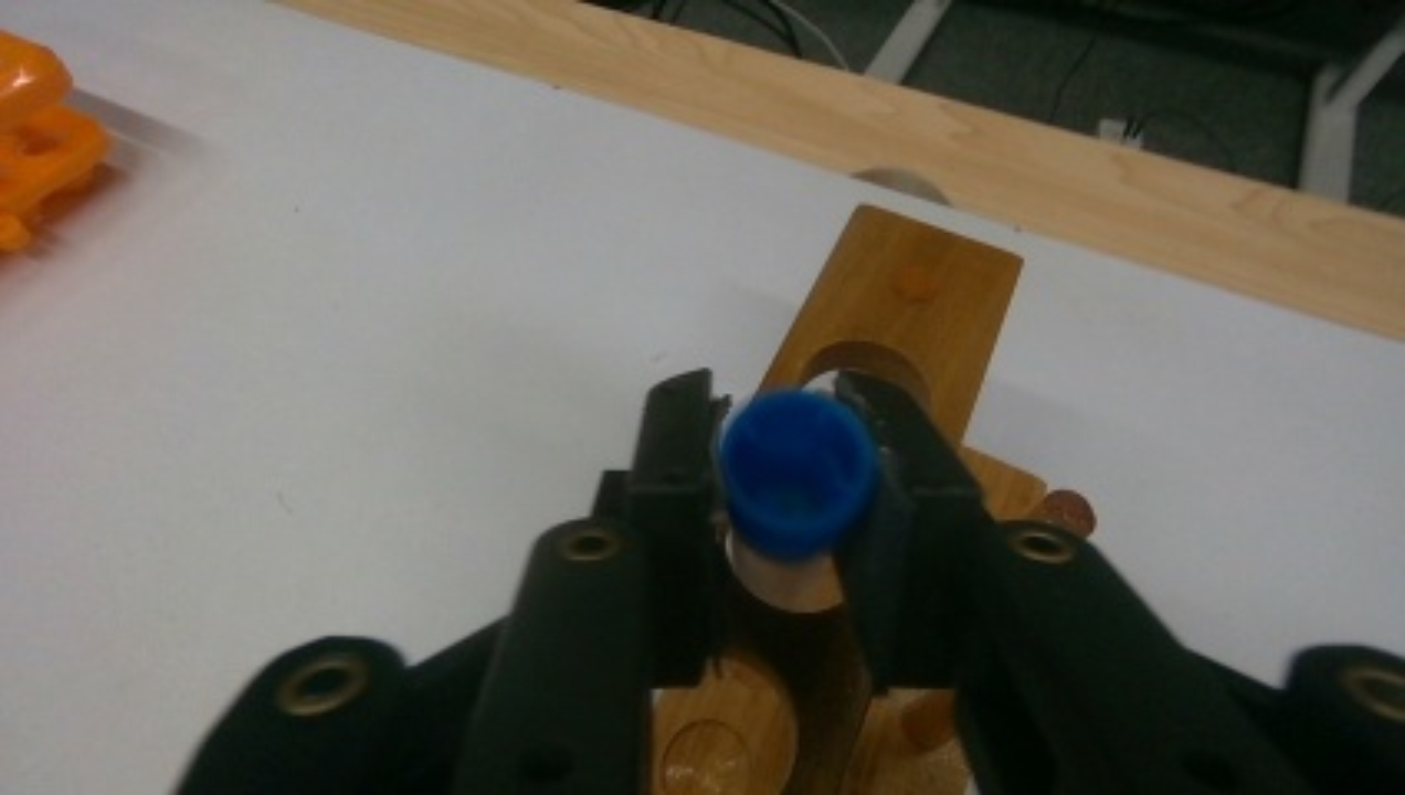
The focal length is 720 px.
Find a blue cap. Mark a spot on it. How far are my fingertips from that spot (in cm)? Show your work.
Where the fingertips would meet: pixel (758, 438), depth ~ 11.2 cm
Blue cap: pixel (796, 442), depth ~ 8.5 cm
Ahead = object depth - fingertip depth = 8.5 - 11.2 = -2.7 cm
Right of the fingertips ~ 0.2 cm
Down from the fingertips ~ -0.1 cm
Total distance = sqrt(ahead**2 + right**2 + down**2) = sqrt((-2.7)**2 + 0.2**2 + (-0.1)**2) = 2.7 cm
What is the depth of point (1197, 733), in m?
0.049
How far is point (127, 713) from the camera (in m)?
0.174
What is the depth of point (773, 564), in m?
0.089
